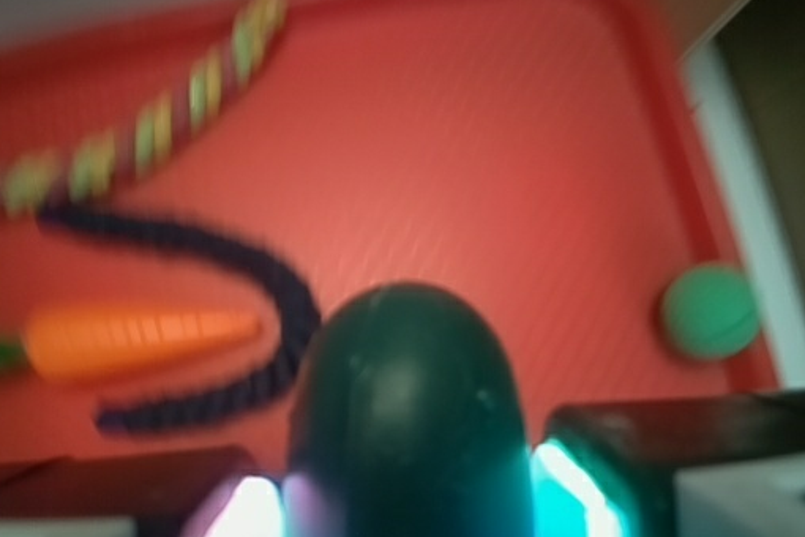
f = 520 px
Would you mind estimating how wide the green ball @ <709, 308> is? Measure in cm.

Around 3.8 centimetres across.

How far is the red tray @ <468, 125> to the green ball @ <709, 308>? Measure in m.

Just about 0.136 metres.

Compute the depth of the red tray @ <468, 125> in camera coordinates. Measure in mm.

Roughly 248 millimetres.

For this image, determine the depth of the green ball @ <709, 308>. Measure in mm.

Looks like 217 millimetres.

